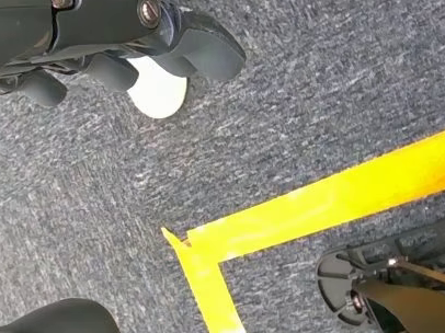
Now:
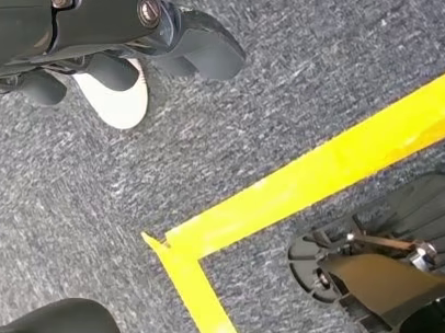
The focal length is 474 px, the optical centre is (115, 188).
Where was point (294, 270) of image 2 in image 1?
[321, 286]
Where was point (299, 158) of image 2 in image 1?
[343, 171]
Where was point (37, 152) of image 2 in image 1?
[60, 131]
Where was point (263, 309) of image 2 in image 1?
[281, 322]
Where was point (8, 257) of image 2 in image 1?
[17, 235]
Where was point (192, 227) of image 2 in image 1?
[217, 228]
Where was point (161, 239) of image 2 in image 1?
[182, 237]
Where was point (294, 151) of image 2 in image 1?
[338, 163]
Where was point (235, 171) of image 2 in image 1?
[270, 176]
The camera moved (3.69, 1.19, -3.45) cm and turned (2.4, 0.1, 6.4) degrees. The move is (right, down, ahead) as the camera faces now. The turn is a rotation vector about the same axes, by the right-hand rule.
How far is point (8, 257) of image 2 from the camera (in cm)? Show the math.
Same point in image 1: (17, 235)
Lens distortion: small
Without the rotation = (17, 235) rotated by (-2.4, -0.1, -6.4) degrees = (23, 266)
Parallax in x = 23 - 8 = 15 px
Pixels from centre = 23 - 115 = -92 px
Depth = (focal length * move right - pixels from centre * move ahead) / parallax = (474 * 3.69 - (-92) * (-3.45)) / 15 = (1749.06 - 317.4) / 15 = 1431.66 / 15 = 95.4 cm
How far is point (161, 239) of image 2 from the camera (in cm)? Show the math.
Same point in image 1: (182, 237)
Lens distortion: small
Without the rotation = (182, 237) rotated by (-2.4, -0.1, -6.4) degrees = (188, 249)
Parallax in x = 188 - 161 = 27 px
Pixels from centre = 188 - 115 = 73 px
Depth = (focal length * move right - pixels from centre * move ahead) / parallax = (474 * 3.69 - 73 * (-3.45)) / 27 = (1749.06 - (-251.85)) / 27 = 2000.91 / 27 = 74.1 cm
